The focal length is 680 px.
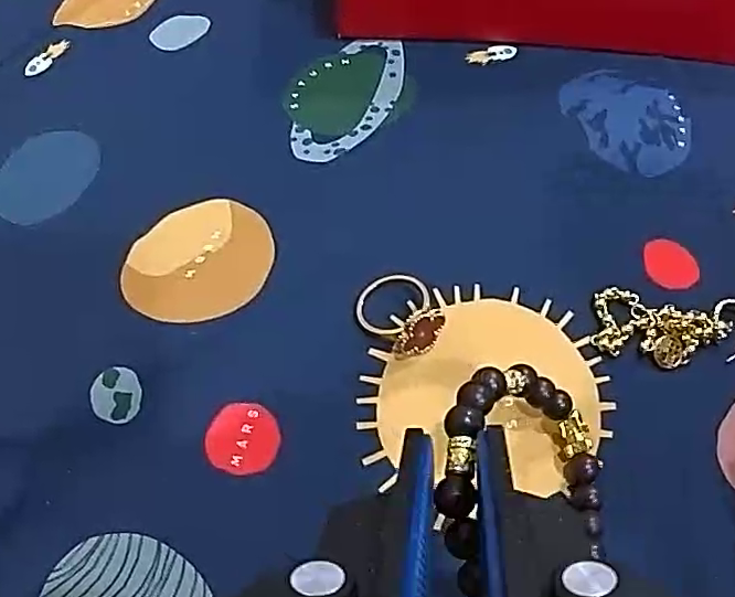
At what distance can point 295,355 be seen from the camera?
0.181 meters

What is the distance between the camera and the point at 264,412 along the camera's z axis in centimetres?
17.2

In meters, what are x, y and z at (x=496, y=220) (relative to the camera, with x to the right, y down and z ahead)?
(0.040, -0.024, 0.207)

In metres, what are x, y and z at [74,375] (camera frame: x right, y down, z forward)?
(-0.080, 0.021, 0.173)

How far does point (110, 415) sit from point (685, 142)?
0.687ft

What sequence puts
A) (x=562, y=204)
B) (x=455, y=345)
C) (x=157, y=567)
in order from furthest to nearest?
(x=562, y=204) > (x=455, y=345) > (x=157, y=567)

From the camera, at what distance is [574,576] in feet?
0.237

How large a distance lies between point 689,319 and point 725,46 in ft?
0.465

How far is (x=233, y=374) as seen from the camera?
0.176 m

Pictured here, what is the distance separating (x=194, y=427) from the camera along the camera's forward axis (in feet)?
0.552

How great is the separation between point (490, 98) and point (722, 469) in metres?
0.150

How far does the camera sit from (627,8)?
23.5 cm

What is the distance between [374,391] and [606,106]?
0.438 ft

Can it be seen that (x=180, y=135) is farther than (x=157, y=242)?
Yes

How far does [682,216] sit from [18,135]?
0.783ft

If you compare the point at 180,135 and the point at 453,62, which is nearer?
the point at 180,135

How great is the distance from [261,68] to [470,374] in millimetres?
140

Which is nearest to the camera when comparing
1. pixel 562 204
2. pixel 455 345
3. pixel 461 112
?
pixel 455 345

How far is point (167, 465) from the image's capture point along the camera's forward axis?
16.2cm

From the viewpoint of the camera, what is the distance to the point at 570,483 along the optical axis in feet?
0.537

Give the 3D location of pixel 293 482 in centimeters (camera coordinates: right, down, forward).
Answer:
(-1.9, 4.5, 16.2)

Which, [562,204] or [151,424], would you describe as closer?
[151,424]

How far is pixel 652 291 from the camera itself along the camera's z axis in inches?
7.72
